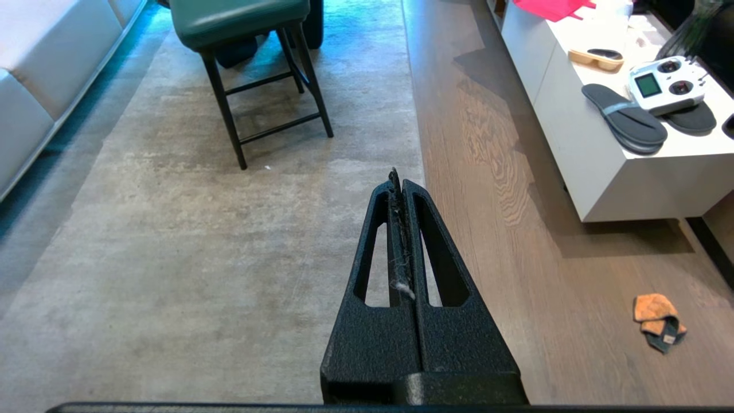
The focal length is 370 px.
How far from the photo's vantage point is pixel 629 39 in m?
1.221

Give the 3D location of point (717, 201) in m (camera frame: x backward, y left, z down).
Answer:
(-1.109, -1.050, -0.039)

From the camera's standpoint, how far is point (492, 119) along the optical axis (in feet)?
5.401

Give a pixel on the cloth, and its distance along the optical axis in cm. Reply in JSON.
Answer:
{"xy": [659, 321], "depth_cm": 106.5}

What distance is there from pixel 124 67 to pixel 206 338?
5.718 ft

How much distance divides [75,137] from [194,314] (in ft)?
3.922

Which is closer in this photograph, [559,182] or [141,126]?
[559,182]

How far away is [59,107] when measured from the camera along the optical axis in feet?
5.340

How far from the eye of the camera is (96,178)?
157.5 centimetres

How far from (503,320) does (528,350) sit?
4.16 inches

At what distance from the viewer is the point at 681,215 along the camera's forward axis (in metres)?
1.162

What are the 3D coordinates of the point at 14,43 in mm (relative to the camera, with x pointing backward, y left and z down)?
(-1498, 1441, -696)

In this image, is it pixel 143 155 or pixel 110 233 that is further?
pixel 143 155

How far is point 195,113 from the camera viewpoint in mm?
1785

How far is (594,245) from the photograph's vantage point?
1.253 m

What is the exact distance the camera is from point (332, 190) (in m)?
1.456

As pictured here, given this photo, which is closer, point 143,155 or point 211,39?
point 211,39

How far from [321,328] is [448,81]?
1.328 m
